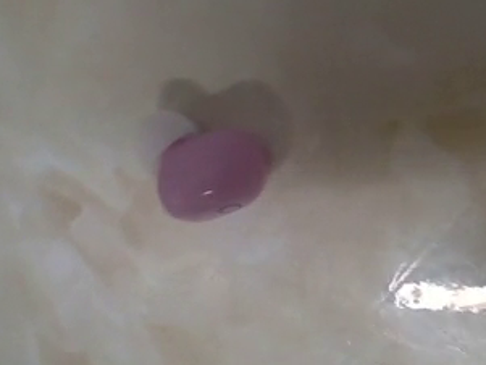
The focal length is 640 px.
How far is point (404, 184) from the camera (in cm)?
10.6
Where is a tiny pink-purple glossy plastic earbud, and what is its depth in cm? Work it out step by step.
Position in the image: (213, 172)
Edge pixels: (159, 175), (268, 175)
Apparent span = 268 − 159 = 109 px
True span ≈ 2.0 cm
Depth = focal length × true span / apparent span = 640 × 2.0 / 109 = 11.7 cm
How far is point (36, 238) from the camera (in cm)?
16.1
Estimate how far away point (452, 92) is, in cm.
9.6
